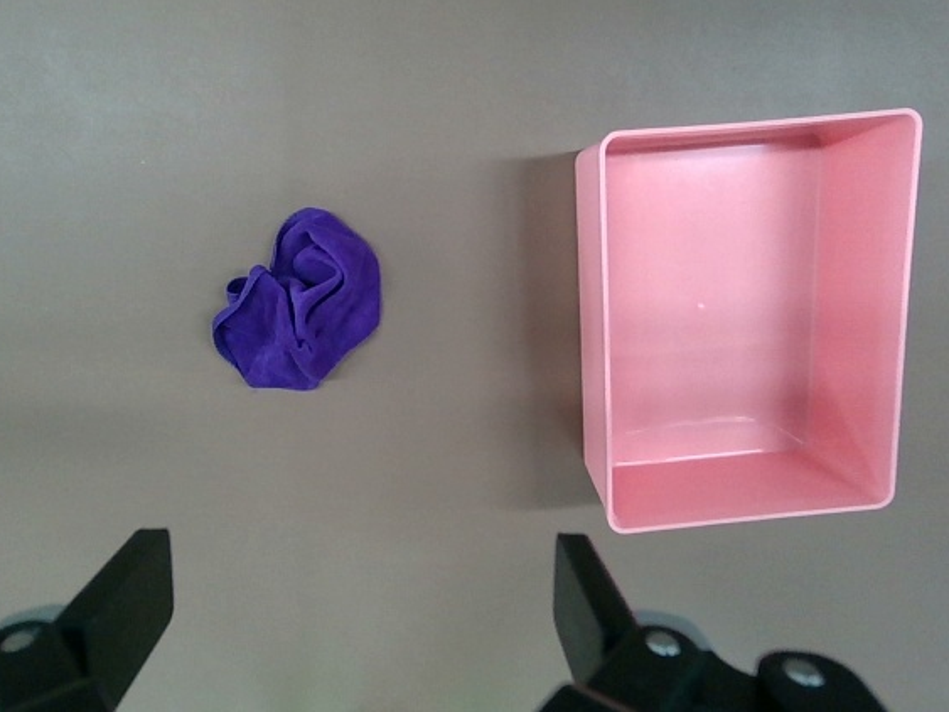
1. what correction lines the end effector up with the cloth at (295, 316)? horizontal and vertical
Use centimetres.
left 8.5 and up 0.9
2. How far does the hand need to go straight ahead to be even with the cloth? Use centimetres. Leave out the unit.
39.1
